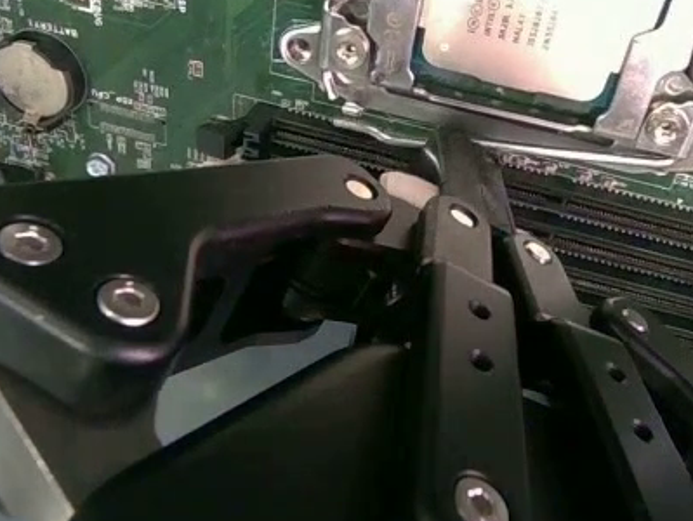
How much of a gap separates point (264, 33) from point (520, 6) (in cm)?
6.0

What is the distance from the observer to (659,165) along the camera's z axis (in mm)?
142

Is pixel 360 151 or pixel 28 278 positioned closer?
pixel 28 278

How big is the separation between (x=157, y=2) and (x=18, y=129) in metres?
0.062

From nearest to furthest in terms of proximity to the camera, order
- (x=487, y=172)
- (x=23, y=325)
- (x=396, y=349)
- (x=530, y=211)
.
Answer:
(x=23, y=325) → (x=396, y=349) → (x=487, y=172) → (x=530, y=211)

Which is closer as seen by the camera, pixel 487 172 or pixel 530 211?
pixel 487 172

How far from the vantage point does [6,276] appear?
0.069 meters

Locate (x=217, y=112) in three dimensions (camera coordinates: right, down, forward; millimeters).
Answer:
(-32, -37, 173)

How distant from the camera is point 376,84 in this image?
15.1 centimetres

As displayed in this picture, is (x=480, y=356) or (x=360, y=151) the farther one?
(x=360, y=151)

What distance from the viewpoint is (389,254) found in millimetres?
110

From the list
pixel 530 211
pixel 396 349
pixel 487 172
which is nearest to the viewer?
pixel 396 349

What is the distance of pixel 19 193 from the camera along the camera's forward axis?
7.9 centimetres

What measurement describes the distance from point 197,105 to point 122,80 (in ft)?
0.066

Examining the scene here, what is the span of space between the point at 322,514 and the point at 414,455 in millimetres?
10

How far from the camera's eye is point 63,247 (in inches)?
2.98

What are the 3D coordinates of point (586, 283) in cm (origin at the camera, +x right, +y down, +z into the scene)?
(6.2, 0.6, 17.3)

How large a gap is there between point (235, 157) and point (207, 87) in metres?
0.020

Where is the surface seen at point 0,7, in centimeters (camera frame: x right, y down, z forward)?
(-8.5, -6.3, 17.3)

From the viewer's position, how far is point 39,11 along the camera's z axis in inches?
6.70

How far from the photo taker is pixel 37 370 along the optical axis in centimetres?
7.0

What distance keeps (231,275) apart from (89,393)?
29mm

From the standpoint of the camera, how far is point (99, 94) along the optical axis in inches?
7.09
